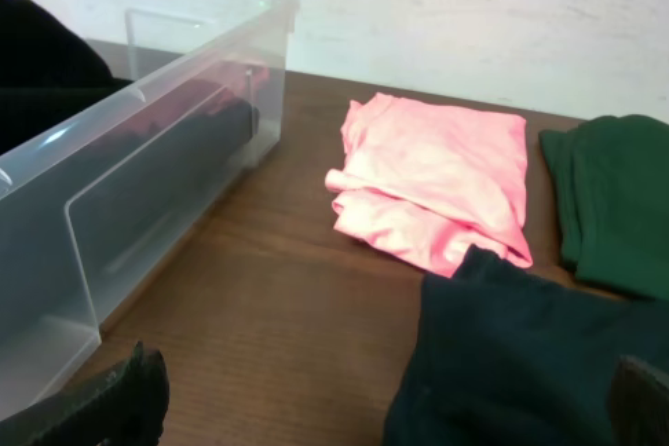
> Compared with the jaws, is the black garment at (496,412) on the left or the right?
right
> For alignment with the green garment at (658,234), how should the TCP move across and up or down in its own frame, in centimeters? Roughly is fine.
21cm to the right, then 8cm down
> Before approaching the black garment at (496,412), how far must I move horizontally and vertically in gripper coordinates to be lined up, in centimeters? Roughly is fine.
5cm to the right, then 11cm down
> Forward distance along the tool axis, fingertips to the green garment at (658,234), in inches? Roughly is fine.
approx. 9in
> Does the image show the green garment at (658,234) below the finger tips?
no
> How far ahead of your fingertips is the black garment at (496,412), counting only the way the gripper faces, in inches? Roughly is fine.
approx. 4in
